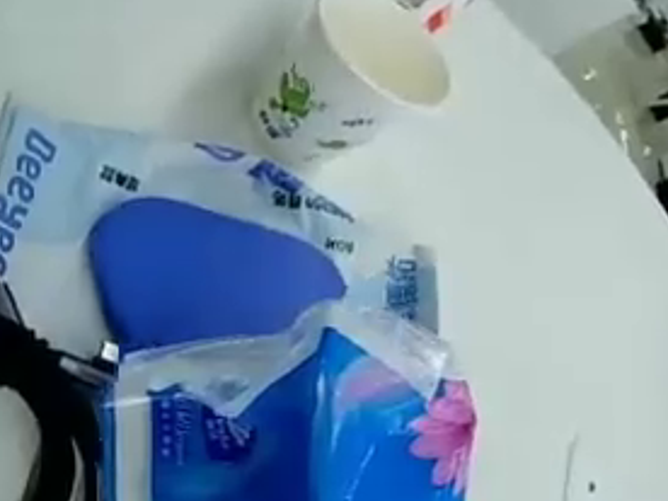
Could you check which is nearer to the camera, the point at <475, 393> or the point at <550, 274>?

point at <475, 393>

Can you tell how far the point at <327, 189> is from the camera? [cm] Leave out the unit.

27.0

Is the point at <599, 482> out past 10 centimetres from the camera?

yes

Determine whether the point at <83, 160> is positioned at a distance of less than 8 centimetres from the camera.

no

